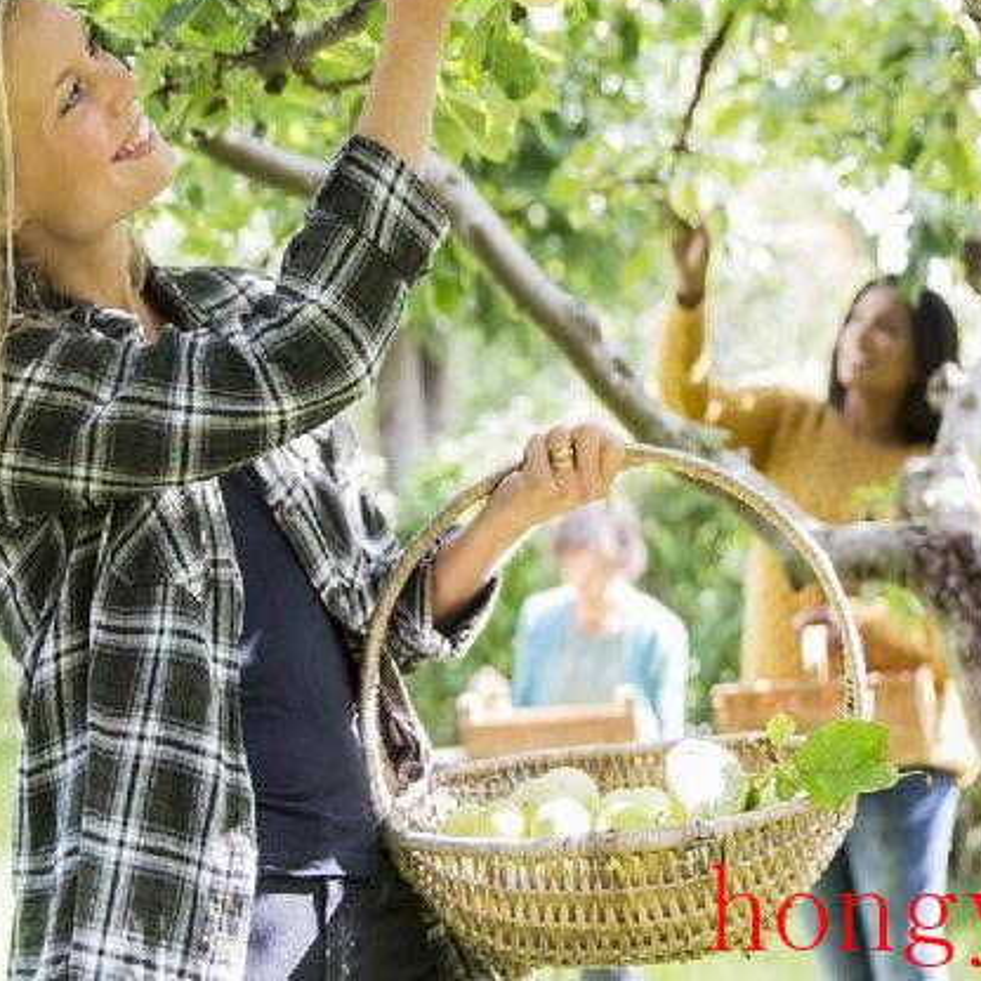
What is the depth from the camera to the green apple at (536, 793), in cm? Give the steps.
Opposite edges: (511, 798), (550, 779)
Actual size across the view ≈ 3.8 cm
Apparent size = sqrt((550 - 511)^2 + (798 - 779)^2) = 43 px
Focal length ≈ 2070 px
Depth = focal length * actual size / apparent size = 2070 * 3.8 / 43 = 182.9 cm
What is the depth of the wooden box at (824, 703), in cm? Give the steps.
Opposite edges: (716, 727), (940, 713)
Actual size across the view ≈ 34.3 cm
Apparent size = sqrt((940 - 716)^2 + (727 - 713)^2) = 224 px
Depth = focal length * actual size / apparent size = 2070 * 34.3 / 224 = 317.0 cm
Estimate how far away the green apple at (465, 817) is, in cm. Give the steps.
Opposite edges: (440, 830), (489, 830)
Actual size across the view ≈ 4.1 cm
Apparent size = 489 - 440 = 49 px
Depth = focal length * actual size / apparent size = 2070 * 4.1 / 49 = 173.2 cm
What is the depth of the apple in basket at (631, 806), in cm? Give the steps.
Opposite edges: (598, 811), (675, 808)
Actual size across the view ≈ 6.2 cm
Apparent size = sqrt((675 - 598)^2 + (811 - 808)^2) = 77 px
Depth = focal length * actual size / apparent size = 2070 * 6.2 / 77 = 166.7 cm
